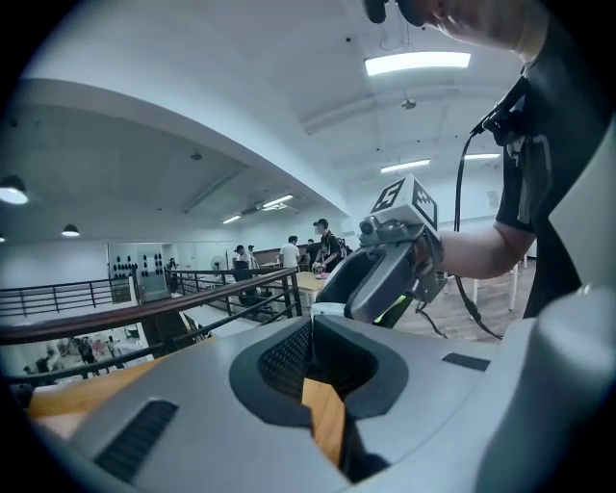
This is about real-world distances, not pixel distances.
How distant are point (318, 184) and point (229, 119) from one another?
1819 millimetres

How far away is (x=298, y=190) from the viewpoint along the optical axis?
2.216 metres

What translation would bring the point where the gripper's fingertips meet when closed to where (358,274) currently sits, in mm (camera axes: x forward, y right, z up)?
(82, 60, 12)

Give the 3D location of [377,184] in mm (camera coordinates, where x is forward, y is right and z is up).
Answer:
(4227, 2201, 1956)

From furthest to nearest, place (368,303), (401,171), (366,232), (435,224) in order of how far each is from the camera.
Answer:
(401,171), (366,232), (435,224), (368,303)

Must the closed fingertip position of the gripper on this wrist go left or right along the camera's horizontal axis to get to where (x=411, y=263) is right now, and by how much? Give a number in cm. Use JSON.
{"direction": "right", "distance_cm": 10.1}

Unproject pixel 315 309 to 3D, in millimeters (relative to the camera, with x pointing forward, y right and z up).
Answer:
(138, 6, -65)

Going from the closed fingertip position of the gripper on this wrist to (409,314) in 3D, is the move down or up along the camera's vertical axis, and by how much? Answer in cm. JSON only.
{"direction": "down", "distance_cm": 101.6}

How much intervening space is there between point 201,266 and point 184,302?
18.469 feet

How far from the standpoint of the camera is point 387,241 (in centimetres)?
16.7

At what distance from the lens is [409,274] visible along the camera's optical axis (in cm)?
13.1

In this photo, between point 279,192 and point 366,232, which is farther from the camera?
point 279,192

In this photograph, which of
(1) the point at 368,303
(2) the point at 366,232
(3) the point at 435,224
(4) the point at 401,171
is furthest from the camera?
(4) the point at 401,171

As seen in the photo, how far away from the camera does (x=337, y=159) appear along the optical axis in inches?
136.37

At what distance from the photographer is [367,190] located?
172.97 inches

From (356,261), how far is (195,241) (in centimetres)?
653.3

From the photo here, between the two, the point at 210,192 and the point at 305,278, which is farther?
the point at 210,192

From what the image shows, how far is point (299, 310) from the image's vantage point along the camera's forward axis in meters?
1.598

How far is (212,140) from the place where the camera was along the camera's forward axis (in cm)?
88.4

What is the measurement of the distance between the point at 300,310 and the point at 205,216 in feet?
18.594

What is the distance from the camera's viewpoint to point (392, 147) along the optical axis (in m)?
3.048

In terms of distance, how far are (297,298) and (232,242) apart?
15.716 feet

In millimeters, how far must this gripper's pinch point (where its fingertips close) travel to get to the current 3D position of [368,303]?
42

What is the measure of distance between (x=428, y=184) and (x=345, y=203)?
2.638 meters

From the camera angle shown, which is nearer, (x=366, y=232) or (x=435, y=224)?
(x=435, y=224)

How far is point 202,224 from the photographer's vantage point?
5012 millimetres

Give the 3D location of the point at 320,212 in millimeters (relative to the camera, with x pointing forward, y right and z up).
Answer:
(5168, 424, 1189)
